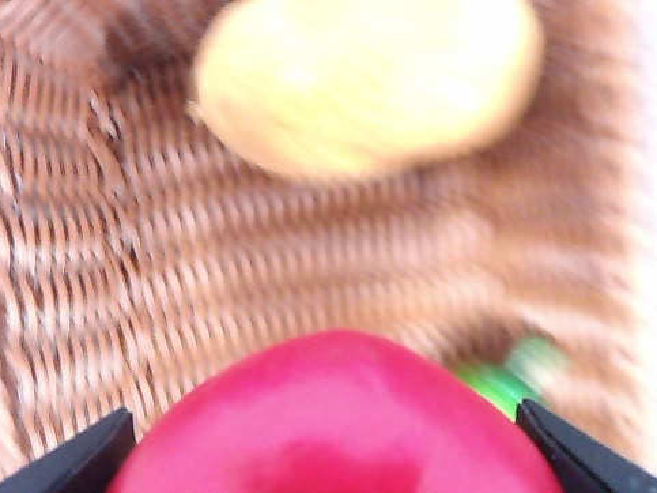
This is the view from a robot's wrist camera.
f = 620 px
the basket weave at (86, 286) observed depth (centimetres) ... 21.1
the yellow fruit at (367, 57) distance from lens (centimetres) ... 15.7
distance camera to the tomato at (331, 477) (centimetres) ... 7.9
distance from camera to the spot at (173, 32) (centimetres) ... 21.0
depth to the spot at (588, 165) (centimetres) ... 17.2
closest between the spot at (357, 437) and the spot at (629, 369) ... spot at (357, 437)
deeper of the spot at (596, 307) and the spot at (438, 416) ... spot at (596, 307)
